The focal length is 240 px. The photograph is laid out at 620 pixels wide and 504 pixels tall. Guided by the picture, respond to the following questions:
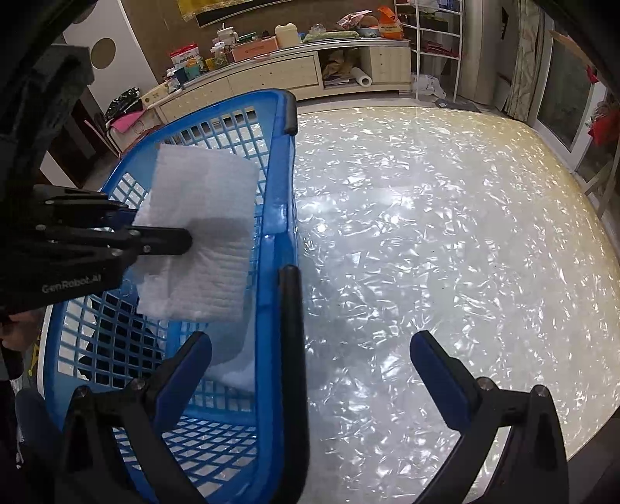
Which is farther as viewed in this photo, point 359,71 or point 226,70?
point 359,71

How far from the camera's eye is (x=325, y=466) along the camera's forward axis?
0.449 ft

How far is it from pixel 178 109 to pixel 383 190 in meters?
1.672

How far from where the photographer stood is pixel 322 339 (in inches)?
7.56

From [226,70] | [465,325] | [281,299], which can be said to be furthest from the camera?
[226,70]

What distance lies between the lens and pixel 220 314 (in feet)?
0.538

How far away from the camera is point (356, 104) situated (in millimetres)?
1199

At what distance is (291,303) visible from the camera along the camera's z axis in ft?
0.235

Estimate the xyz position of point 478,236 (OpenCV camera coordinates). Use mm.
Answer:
(179, -30, 208)

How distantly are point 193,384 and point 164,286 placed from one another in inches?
3.41

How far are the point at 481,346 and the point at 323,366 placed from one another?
0.140m

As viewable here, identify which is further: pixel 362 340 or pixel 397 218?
pixel 397 218

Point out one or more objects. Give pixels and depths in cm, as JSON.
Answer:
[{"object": "table", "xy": [446, 233], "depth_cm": 21.7}]

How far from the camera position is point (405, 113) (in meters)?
0.338

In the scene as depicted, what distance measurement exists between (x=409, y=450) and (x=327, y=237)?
213 mm

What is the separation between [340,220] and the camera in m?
0.248

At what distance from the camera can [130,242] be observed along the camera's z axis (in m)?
0.102

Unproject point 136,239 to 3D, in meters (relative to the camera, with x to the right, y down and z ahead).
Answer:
(-0.098, -0.014, 0.107)
